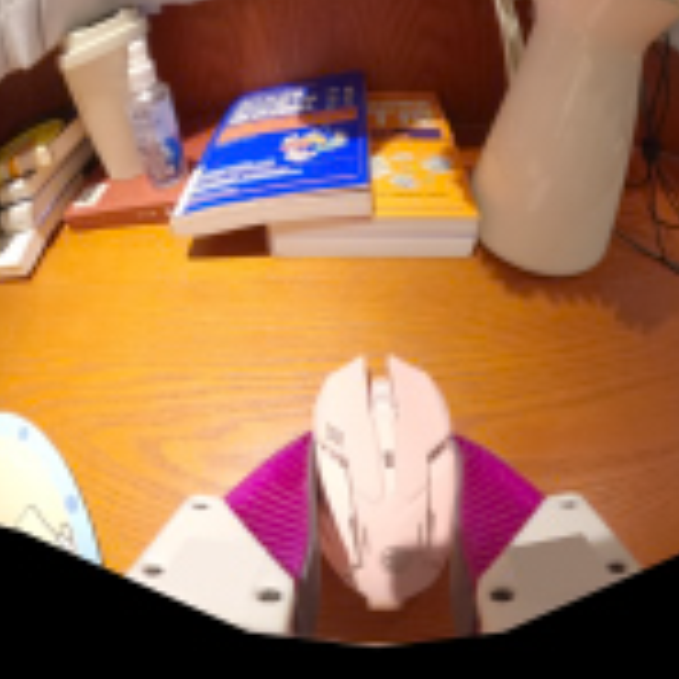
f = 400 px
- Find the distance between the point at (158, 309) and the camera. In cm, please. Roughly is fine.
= 27
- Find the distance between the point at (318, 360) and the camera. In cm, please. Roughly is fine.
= 25
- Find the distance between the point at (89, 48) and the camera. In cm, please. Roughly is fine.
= 20
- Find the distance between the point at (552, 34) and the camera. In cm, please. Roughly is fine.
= 15
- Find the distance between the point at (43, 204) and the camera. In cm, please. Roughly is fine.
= 30
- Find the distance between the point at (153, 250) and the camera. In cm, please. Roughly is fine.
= 31
